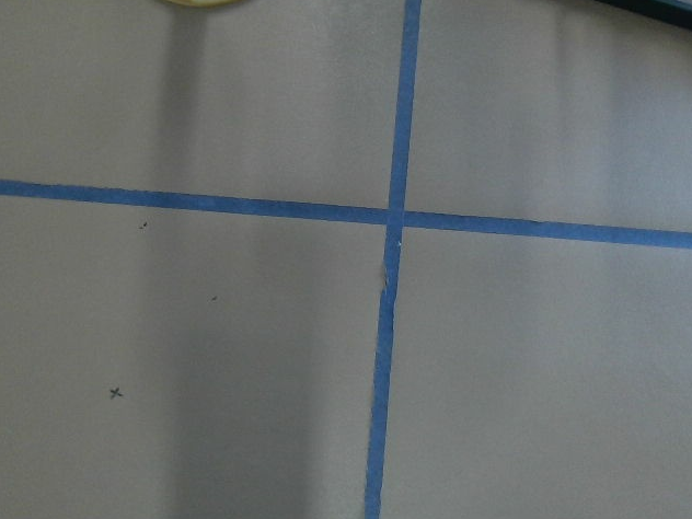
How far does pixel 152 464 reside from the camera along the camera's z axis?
316mm

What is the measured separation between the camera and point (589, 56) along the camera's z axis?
0.323m

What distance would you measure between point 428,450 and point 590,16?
29.5 centimetres

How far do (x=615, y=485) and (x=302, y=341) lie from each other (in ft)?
0.698

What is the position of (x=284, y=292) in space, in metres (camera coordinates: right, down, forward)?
(-0.039, 0.021, 0.320)

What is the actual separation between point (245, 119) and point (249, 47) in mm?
48

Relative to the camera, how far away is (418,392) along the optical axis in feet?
1.034

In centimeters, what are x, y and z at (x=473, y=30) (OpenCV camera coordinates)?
(8.2, -14.8, 32.5)

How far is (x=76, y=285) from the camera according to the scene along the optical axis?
32.2 centimetres

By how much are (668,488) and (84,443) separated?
0.363 m

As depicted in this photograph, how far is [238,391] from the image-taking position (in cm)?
31.7

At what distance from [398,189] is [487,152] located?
0.062 m

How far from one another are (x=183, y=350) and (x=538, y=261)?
23.0 cm

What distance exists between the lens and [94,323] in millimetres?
321

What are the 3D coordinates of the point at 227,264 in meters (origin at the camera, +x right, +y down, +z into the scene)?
(-0.075, 0.003, 0.321)

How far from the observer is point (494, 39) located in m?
0.325

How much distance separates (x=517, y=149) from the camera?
32.1cm

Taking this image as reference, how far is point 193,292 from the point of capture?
32.1 cm
